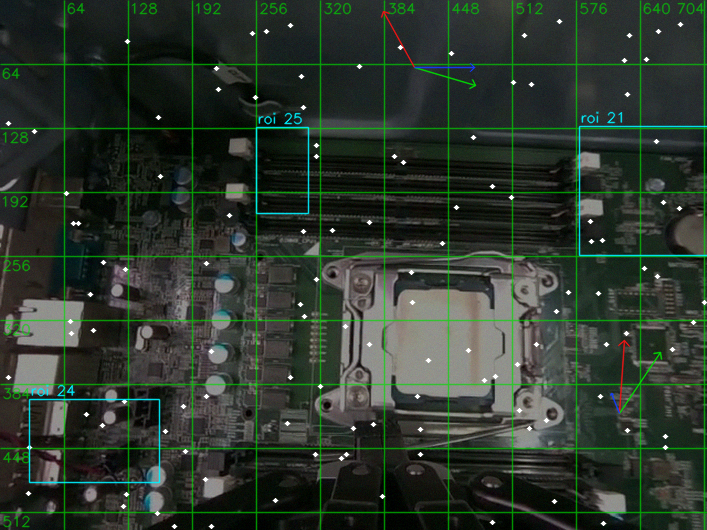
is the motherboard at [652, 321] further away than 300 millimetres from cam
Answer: Nope
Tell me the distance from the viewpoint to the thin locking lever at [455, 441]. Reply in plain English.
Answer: 178 millimetres.
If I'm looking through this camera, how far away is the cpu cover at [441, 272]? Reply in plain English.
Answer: Looks like 186 millimetres.
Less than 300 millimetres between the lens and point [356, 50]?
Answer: Yep
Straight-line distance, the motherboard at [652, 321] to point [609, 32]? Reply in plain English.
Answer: Around 123 millimetres.
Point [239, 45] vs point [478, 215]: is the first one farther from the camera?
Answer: Nope
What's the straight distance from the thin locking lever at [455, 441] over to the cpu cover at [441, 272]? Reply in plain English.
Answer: Close to 69 millimetres.
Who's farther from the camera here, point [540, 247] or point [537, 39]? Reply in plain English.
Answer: It would be point [540, 247].
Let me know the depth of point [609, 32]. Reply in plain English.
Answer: Roughly 131 millimetres.
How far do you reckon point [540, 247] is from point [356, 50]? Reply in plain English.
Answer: Looks like 114 millimetres.
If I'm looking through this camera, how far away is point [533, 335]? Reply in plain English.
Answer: Maybe 182 millimetres.
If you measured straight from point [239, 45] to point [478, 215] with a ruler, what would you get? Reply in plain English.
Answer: ~117 millimetres
